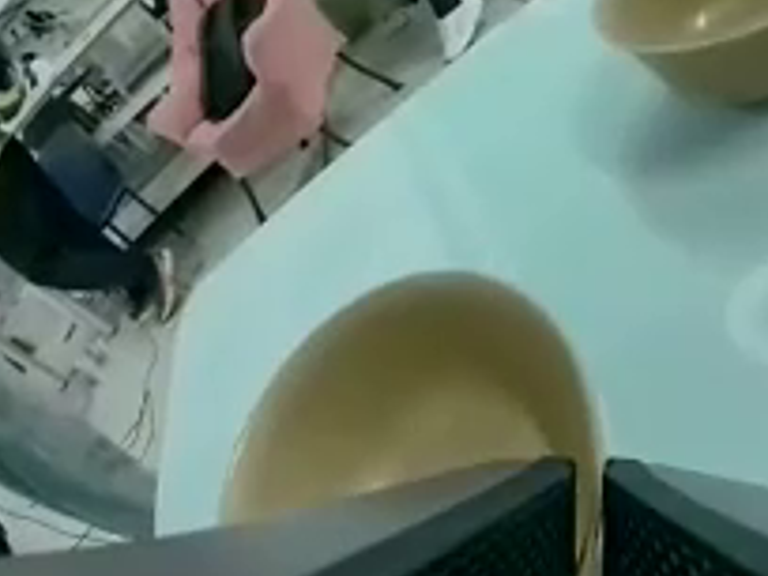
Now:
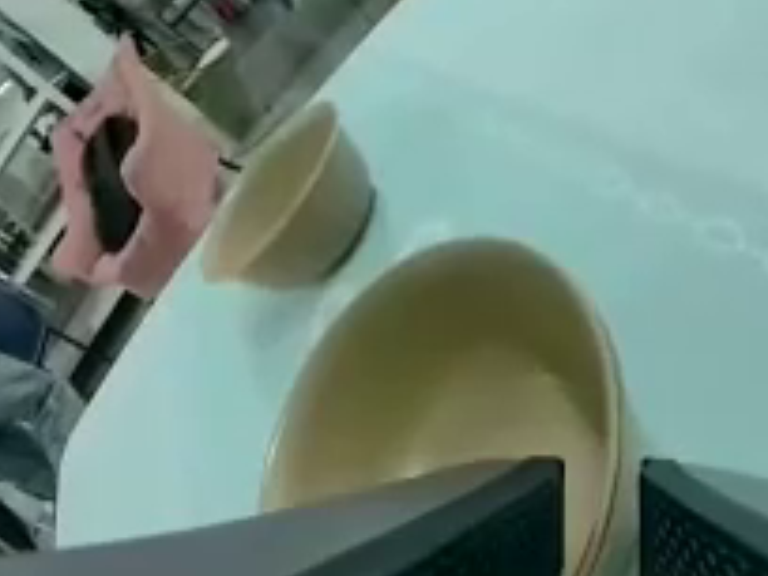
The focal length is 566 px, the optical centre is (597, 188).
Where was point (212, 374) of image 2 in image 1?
[526, 211]
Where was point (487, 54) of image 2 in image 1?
out of view
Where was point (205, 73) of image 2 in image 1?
out of view
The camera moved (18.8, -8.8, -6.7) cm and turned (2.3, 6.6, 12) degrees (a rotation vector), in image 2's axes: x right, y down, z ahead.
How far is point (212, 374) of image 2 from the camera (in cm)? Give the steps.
In image 1: (526, 211)
Lens distortion: too large to triangulate
Estimated depth ≈ 31.0 cm
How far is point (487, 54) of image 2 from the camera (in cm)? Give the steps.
In image 1: out of view, so can't triangulate
Estimated depth ≈ 33.5 cm
